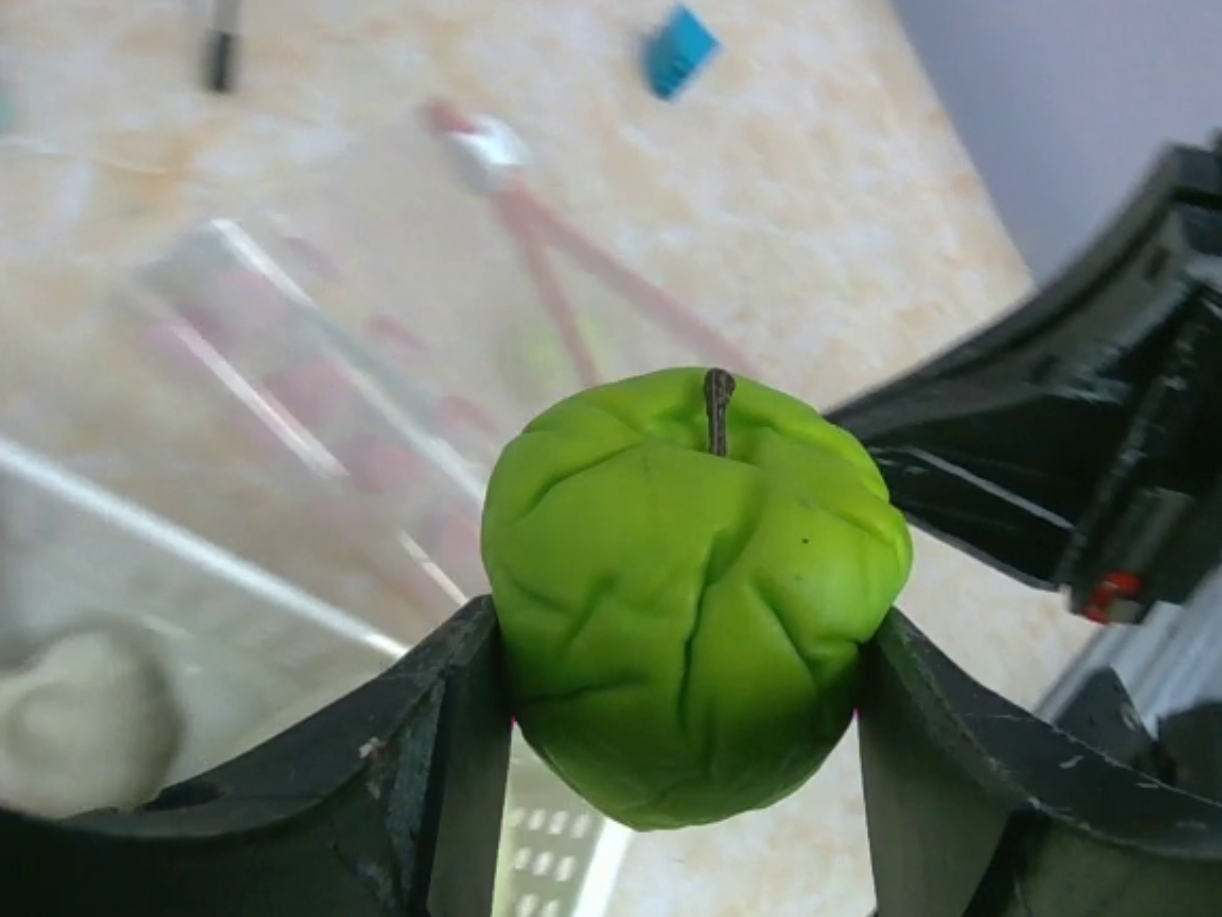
Operator: Could you tell me the width of the food at pixel (x=696, y=540)? No need to be exact.
Robot: ~0.06 m
Operator: Let me know the depth of the basket at pixel (x=71, y=561). No need to be exact.
Robot: ~0.29 m
Operator: Please estimate how far the basket at pixel (x=71, y=561) lies from the food at pixel (x=696, y=540). No need to be exact.
Robot: ~0.27 m
Operator: Tell me the distance from the viewpoint to the food at pixel (x=696, y=540). No need to be exact.
Robot: ~0.12 m
